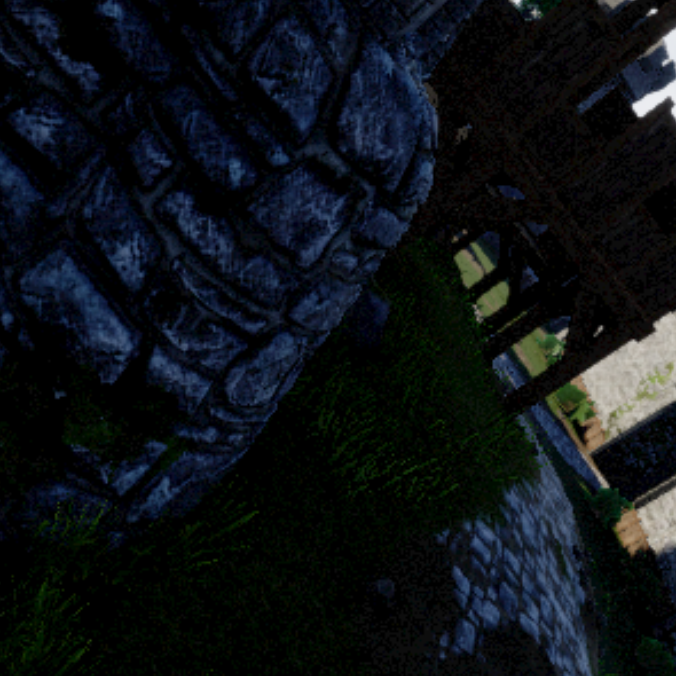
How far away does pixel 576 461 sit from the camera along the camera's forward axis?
103 ft

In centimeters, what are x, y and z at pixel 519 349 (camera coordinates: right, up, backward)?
(935, -58, -3690)

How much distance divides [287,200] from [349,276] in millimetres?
872

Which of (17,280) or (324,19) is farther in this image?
(17,280)

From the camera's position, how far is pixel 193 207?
4911 mm

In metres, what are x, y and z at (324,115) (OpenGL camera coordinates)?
(-0.08, 1.46, -4.85)

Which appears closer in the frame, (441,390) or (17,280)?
(17,280)

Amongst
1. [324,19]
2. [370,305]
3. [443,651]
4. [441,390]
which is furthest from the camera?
[441,390]

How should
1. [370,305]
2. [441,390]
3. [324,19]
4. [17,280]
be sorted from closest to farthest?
[324,19] → [17,280] → [370,305] → [441,390]

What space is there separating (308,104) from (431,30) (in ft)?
13.2

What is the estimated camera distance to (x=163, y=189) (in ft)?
16.2

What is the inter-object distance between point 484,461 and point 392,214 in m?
5.69

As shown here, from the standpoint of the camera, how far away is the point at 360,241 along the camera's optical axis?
17.7 ft

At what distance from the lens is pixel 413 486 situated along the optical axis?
8.65 metres

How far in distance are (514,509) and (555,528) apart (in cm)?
195

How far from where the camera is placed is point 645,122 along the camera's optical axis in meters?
11.0

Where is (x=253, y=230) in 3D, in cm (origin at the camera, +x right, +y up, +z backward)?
(-55, 72, -497)

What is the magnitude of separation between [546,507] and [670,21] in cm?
775

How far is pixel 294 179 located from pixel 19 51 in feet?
6.50

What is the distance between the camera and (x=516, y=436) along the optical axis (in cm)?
1167

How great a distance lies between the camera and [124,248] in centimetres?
494

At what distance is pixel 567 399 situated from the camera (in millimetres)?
36775
